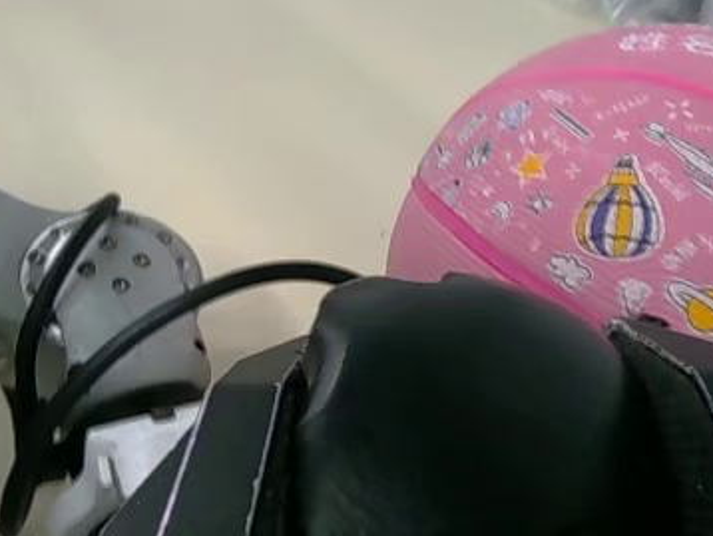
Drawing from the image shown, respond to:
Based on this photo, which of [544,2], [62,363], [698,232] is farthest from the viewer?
[544,2]

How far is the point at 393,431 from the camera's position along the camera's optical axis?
2.71 inches

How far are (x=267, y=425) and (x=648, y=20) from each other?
2.389 ft

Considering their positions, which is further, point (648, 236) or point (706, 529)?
point (648, 236)

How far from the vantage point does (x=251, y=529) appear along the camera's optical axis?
0.196 ft

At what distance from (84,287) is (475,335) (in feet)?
0.642

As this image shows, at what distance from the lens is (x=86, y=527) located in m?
0.211

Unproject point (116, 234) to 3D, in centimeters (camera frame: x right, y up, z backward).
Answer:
(-8.0, 1.1, -26.5)

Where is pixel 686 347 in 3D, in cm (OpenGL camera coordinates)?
(3.4, -0.8, -7.9)

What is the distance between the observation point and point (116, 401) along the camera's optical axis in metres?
0.232

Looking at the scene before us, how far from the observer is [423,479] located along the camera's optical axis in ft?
0.218

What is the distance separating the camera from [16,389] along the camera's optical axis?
244 millimetres

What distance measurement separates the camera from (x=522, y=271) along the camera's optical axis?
0.208 meters

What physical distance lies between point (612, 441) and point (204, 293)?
0.530 feet

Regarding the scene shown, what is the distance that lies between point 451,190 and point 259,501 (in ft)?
0.597

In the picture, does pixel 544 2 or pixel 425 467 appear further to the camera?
pixel 544 2

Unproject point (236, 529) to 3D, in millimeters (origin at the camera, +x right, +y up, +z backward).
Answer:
(-9, -20, -59)

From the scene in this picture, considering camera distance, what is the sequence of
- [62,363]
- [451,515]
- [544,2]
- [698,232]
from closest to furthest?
1. [451,515]
2. [698,232]
3. [62,363]
4. [544,2]

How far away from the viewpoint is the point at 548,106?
8.74 inches

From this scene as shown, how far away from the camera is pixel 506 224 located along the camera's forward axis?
215mm

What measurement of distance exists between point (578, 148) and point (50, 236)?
16.9cm

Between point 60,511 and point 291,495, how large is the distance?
0.583 feet

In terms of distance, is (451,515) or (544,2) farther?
(544,2)
